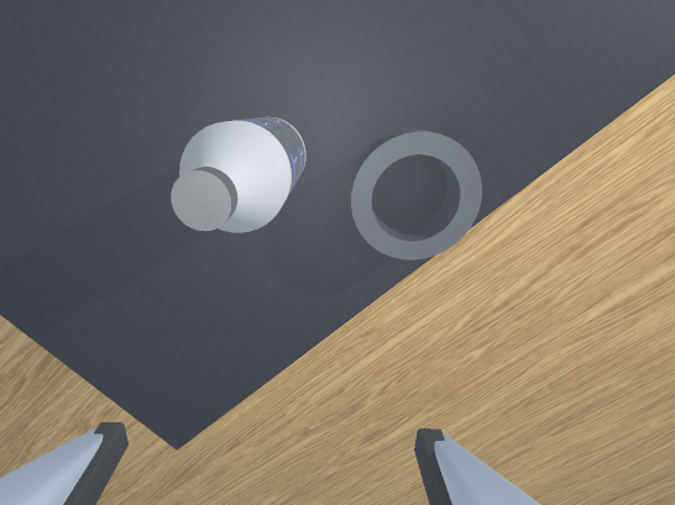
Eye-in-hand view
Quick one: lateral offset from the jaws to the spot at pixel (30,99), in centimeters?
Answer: Estimate: 26.1cm left.
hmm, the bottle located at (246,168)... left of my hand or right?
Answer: left
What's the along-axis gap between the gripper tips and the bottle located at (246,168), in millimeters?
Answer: About 139mm.
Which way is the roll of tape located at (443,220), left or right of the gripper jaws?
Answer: I'm going with right.
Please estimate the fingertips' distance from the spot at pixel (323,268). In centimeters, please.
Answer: It measures 32.1cm.
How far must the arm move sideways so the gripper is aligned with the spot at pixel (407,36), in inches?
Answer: That's 3.6in right.
